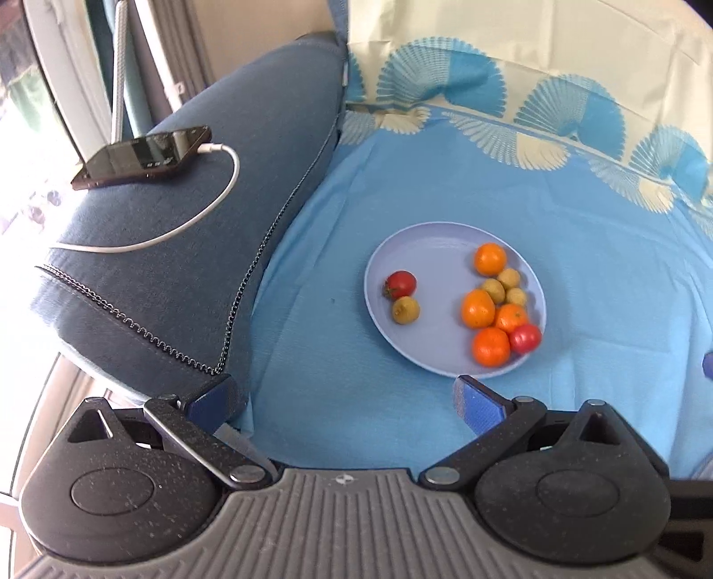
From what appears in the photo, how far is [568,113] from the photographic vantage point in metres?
0.479

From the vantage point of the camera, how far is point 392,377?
0.981 feet

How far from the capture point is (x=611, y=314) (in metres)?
0.317

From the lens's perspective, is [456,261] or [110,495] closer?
[110,495]

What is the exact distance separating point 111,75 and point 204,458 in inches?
35.35

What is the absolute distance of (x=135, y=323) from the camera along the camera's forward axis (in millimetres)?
197

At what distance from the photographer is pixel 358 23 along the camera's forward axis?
0.468 metres

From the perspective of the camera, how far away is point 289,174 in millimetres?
390

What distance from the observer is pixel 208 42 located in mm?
689

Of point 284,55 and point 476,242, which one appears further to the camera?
point 284,55

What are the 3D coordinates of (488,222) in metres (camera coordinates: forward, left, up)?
(0.411, -0.191, 0.101)

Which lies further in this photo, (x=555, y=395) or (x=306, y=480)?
(x=555, y=395)

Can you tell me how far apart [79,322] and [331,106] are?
497mm

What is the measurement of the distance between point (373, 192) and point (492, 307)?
0.240 m

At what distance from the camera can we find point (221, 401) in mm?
118

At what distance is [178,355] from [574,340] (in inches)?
15.24

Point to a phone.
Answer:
(143, 156)

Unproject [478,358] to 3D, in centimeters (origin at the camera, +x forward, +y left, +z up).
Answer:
(28.5, -12.1, -5.6)
